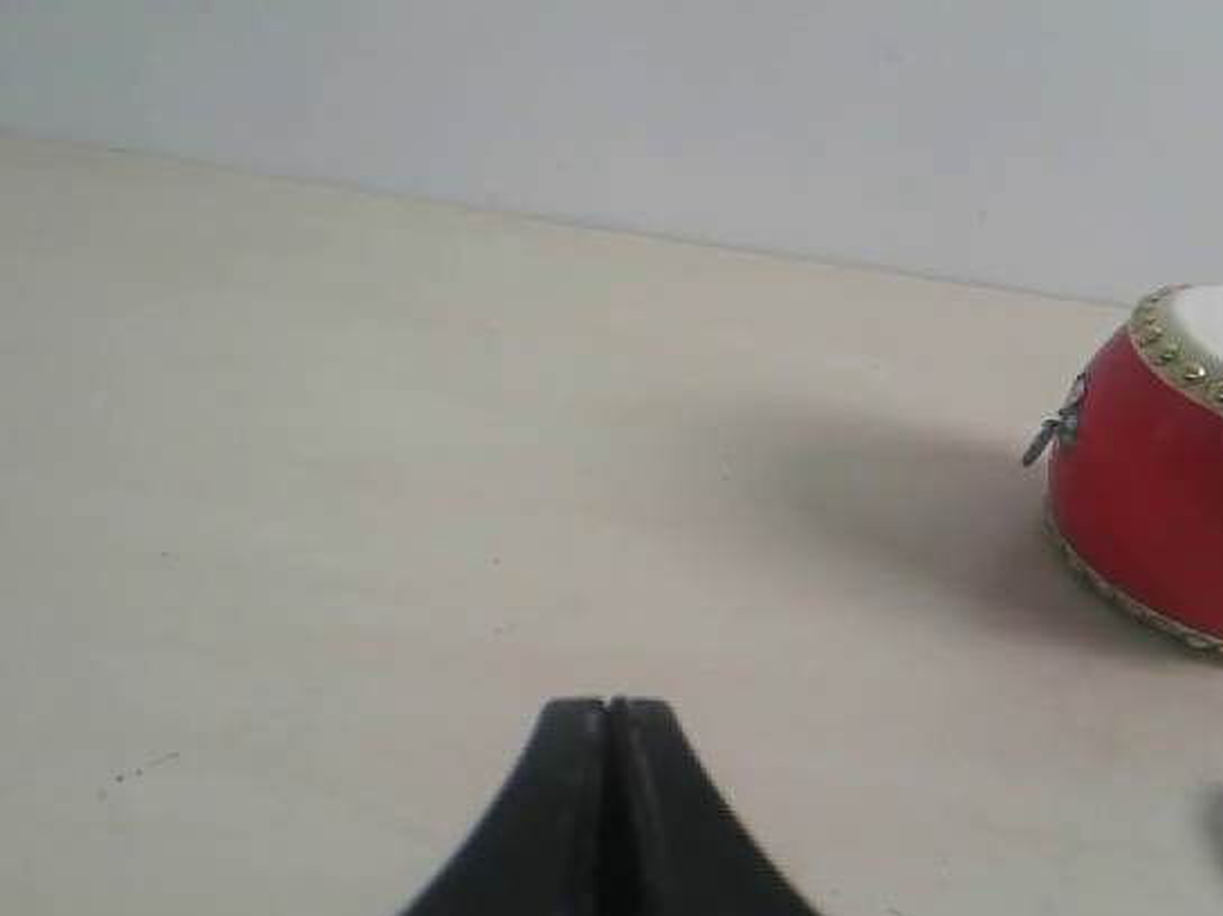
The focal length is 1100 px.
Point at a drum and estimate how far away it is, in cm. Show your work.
Pixel: (1206, 479)
Endpoints: (1174, 288), (1174, 638)
Apparent span = 638 - 288 = 350 px
Physical span: about 13.6 cm
Depth = focal length * physical span / apparent span = 1100 * 13.6 / 350 = 42.7 cm
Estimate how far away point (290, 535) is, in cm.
40.8
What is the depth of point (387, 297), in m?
0.569
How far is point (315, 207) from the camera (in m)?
0.645
